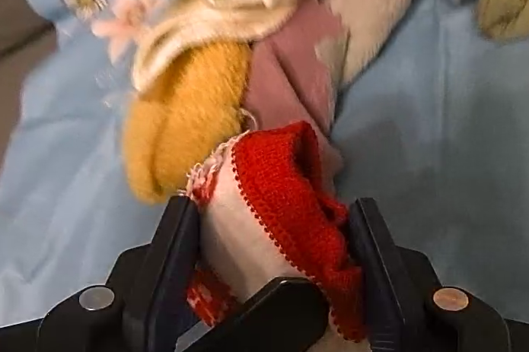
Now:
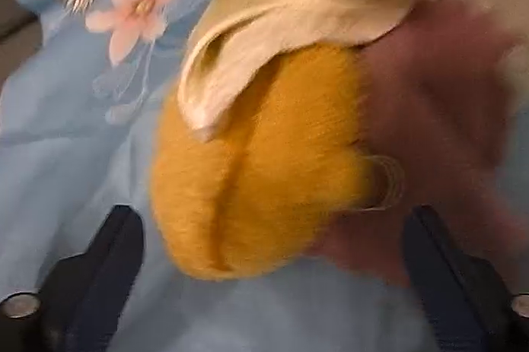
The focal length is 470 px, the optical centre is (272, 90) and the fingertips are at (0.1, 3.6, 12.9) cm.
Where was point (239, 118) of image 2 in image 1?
[167, 89]
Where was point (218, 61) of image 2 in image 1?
[157, 54]
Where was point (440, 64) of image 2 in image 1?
[295, 50]
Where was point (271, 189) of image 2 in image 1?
[181, 132]
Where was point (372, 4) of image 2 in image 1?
[254, 12]
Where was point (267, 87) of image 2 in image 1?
[183, 69]
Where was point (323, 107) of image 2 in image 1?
[214, 81]
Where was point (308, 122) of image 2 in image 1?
[205, 90]
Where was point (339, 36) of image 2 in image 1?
[230, 34]
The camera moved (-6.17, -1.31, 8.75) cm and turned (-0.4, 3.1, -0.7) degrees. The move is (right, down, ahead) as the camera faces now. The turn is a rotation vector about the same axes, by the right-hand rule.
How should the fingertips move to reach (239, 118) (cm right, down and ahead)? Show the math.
In image 1: (167, 89)
Lens distortion: small
With the camera's turn undone = (167, 89) rotated by (0.4, -3.1, 0.7) degrees = (140, 84)
Shift in x = 140 - 239 = -99 px
Pixels from centre = 140 - 272 = -132 px
Depth = (focal length * move right - pixels from centre * move ahead) / shift = (470 * (-6.17) - (-132) * 8.75) / (-99) = (-2899.9 - (-1155)) / (-99) = -1744.9 / (-99) = 17.6 cm
Right of the camera = (x - centre x) * depth / focal length = (239 - 272) * 17.6 / 470 = -1.2 cm
Down from the camera = (y - centre y) * depth / focal length = (118 - 90) * 17.6 / 470 = 1.0 cm
Offset = (right, down, depth) - fingertips = (-1.2, 1.0, 17.6) - (0.1, 3.6, 12.9) = (-1.3, -2.6, 4.7) cm
Would closing now pinch that exact spot? no
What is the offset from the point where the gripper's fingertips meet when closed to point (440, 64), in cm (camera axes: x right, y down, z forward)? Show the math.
In image 1: (295, 50)
Lens distortion: small
With the camera's turn undone = (295, 50) rotated by (0.4, -3.1, 0.7) degrees = (270, 47)
Shift in x = 270 - 440 = -170 px
Pixels from centre = 270 - 272 = -2 px
Depth = (focal length * move right - pixels from centre * move ahead) / shift = (470 * (-6.17) - (-2) * 8.75) / (-170) = (-2899.9 - (-17.5)) / (-170) = -2882.4 / (-170) = 17.0 cm
Right of the camera: about 6.3 cm
Down from the camera: about -1.0 cm
Offset = (right, down, depth) - fingertips = (6.3, -1.0, 17.0) - (0.1, 3.6, 12.9) = (6.2, -4.6, 4.1) cm
Would closing now pinch that exact spot? no
